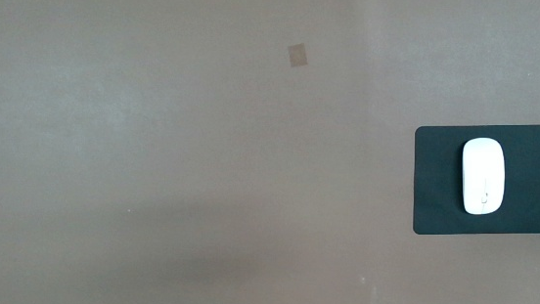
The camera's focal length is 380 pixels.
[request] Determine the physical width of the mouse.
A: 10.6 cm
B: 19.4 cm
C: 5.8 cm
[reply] C
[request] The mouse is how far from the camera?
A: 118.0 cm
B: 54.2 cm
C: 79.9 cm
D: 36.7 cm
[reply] B
